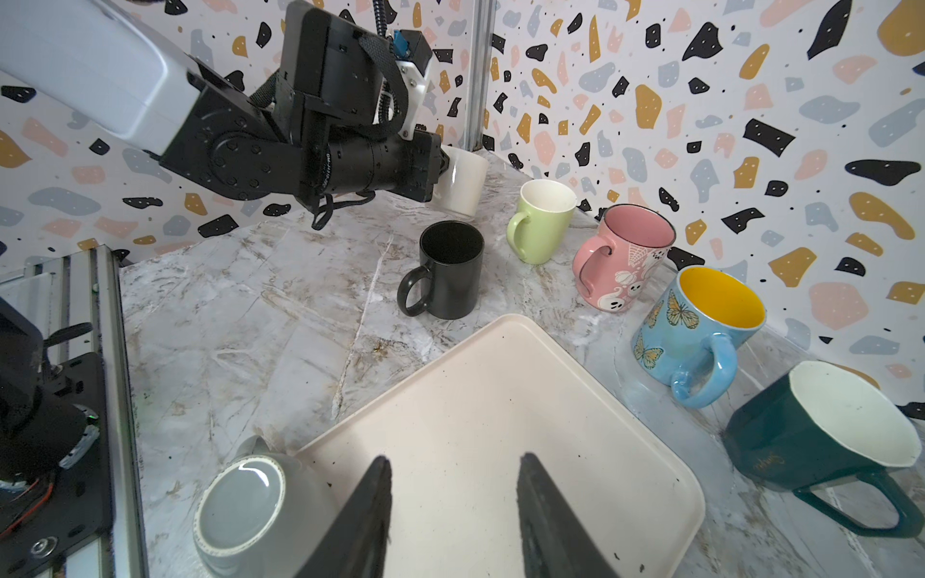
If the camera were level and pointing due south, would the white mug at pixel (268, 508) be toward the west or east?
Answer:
east
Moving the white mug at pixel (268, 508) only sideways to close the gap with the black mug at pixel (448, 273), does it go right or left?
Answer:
right
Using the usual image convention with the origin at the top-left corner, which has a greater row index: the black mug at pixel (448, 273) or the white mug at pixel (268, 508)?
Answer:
the white mug
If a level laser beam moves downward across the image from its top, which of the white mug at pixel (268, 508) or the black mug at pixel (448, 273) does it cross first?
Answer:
the black mug
